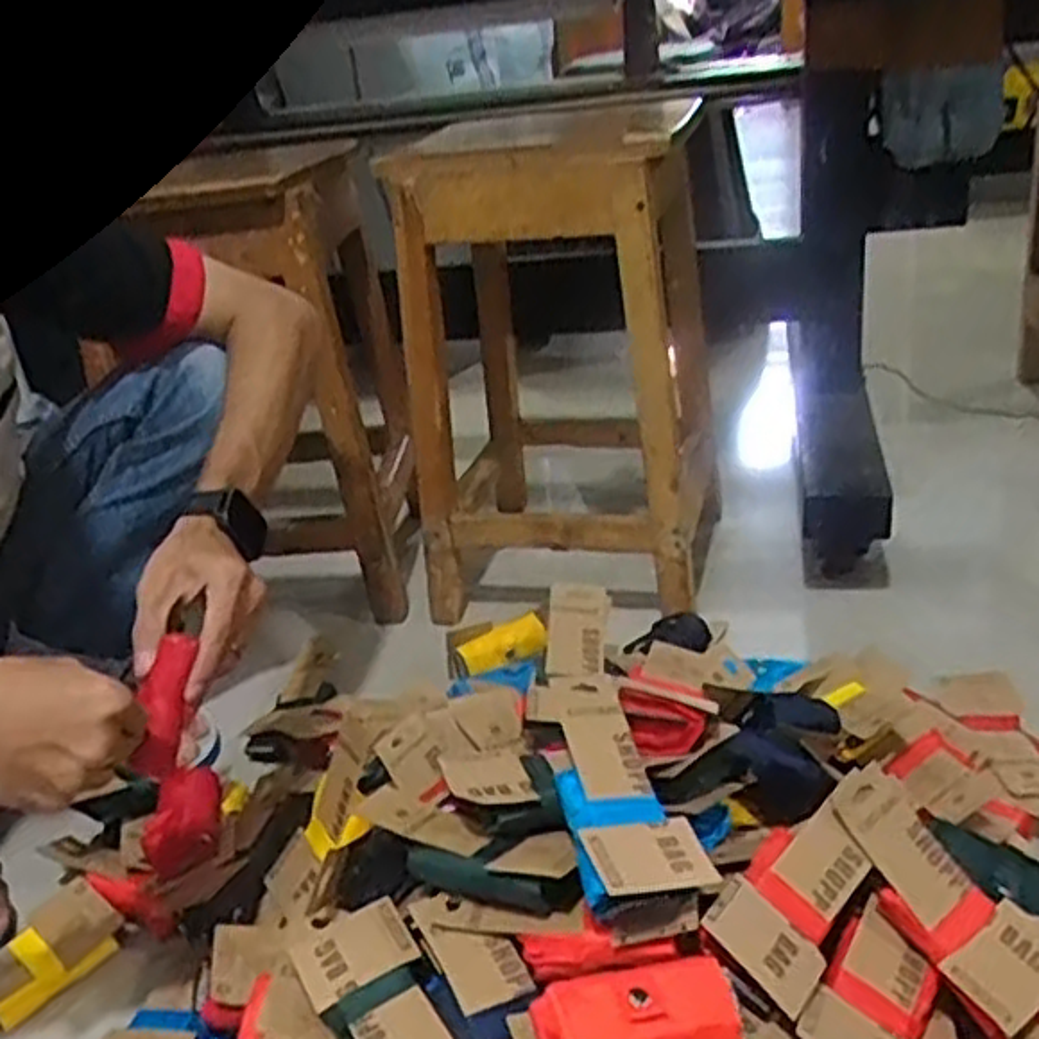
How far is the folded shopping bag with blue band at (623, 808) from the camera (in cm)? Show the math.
Opposite edges: (602, 704), (654, 894)
True size ≈ 12.0 cm
Apparent size = √((654 - 602)² + (894 - 704)²) = 197 px
Focal length ≈ 1030 px
Depth = focal length · true size / apparent size = 1030 · 12.0 / 197 = 62.7 cm
